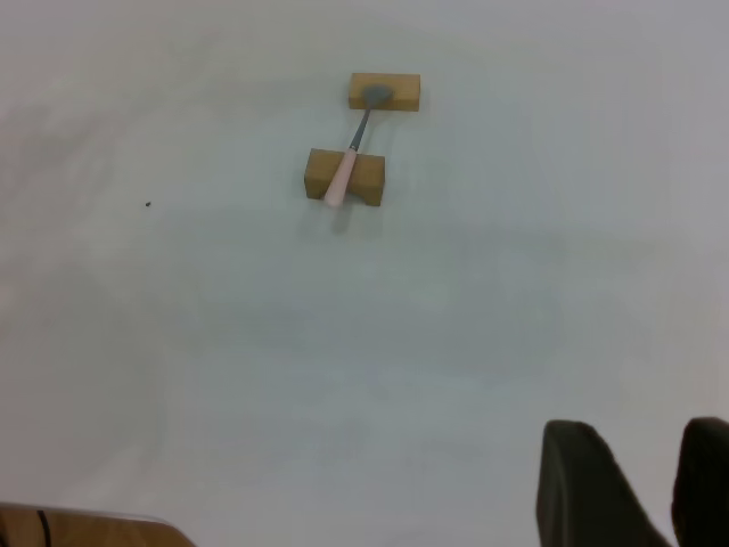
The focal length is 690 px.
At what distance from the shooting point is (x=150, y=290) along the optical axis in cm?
51.1

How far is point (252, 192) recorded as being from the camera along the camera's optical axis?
0.552 m

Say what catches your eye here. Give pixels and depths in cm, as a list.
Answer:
- spoon (342,180): 52.7 cm

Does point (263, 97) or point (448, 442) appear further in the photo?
point (263, 97)

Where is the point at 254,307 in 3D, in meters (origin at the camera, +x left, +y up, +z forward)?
(0.076, -0.020, 0.504)

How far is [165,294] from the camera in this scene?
50.9 cm

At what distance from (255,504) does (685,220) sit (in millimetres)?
379

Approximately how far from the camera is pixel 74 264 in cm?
52.1

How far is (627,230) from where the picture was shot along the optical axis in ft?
1.749

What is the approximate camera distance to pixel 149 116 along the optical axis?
0.586m

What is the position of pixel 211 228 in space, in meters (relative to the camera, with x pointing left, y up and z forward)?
(0.114, 0.040, 0.536)

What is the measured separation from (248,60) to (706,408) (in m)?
0.457

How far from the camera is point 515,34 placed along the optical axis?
629 millimetres

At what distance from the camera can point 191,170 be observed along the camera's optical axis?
1.840 ft

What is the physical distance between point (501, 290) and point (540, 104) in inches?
7.23

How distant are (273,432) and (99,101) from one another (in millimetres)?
329

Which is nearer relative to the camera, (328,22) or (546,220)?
(546,220)

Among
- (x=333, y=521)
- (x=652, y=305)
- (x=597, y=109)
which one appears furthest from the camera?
(x=597, y=109)
